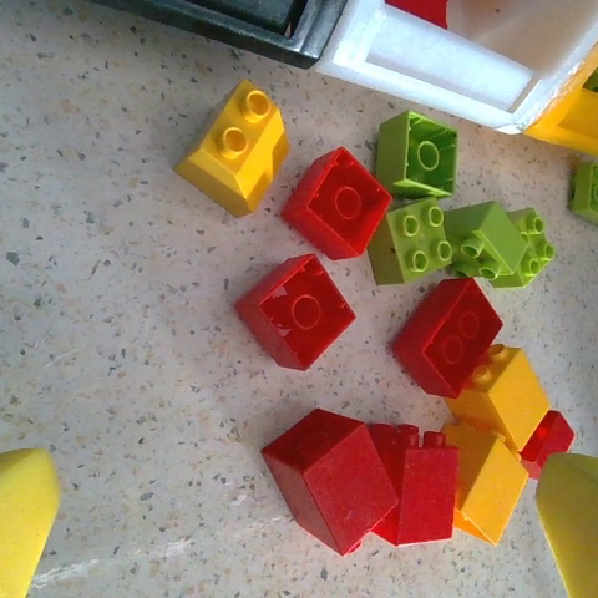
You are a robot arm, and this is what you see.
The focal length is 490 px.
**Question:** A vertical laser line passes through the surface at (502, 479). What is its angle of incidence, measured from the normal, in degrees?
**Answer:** 0 deg

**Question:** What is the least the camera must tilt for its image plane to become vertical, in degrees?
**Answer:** 59 deg

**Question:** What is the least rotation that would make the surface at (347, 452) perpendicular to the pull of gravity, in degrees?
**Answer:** 2 deg

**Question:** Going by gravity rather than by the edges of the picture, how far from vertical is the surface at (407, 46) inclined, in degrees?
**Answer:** 52 deg

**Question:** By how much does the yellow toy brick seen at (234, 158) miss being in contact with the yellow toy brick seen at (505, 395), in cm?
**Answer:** 12.6 cm

